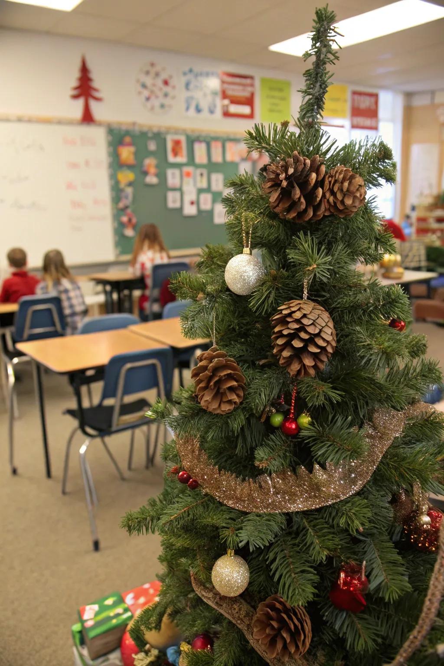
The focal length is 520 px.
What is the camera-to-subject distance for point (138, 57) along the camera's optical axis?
220 inches

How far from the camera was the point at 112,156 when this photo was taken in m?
5.59

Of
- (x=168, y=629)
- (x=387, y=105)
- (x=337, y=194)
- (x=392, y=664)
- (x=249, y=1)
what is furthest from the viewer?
(x=387, y=105)

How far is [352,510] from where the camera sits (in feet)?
2.47

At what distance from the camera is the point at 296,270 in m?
0.83

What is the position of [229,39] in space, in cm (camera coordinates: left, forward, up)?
(-8, 529, 299)

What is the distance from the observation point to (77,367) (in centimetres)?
227

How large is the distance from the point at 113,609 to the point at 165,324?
6.22ft

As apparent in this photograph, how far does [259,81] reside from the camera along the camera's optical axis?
669 centimetres

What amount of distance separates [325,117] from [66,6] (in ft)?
14.2

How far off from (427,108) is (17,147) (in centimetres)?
701

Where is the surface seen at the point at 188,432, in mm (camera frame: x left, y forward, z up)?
(57, 888, -170)

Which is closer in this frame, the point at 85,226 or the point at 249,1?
the point at 249,1

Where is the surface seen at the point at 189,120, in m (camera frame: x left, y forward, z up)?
(0.38, 6.15, 2.52)

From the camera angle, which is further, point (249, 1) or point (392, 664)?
point (249, 1)

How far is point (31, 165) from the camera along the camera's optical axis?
510 cm

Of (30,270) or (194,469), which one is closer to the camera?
(194,469)

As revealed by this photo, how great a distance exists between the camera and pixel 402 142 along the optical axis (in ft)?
29.9

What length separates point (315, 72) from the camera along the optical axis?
2.82 ft

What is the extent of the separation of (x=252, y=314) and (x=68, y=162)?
16.4 feet

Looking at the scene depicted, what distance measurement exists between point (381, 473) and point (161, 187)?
5.63m

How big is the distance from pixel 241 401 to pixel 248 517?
0.17 metres

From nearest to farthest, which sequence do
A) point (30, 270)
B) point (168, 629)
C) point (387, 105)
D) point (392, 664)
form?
1. point (392, 664)
2. point (168, 629)
3. point (30, 270)
4. point (387, 105)
